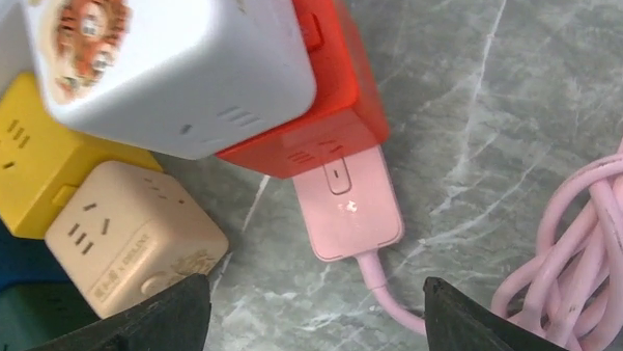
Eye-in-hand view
**Which way in the image should the yellow cube @ (32,159) be dragged so it ends up nearer the white plug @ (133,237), right or left?
(A) left
(B) right**
B

**After rotating the picture half a turn, is the yellow cube @ (32,159) on the left or right of the white plug?
(A) right
(B) left**
A

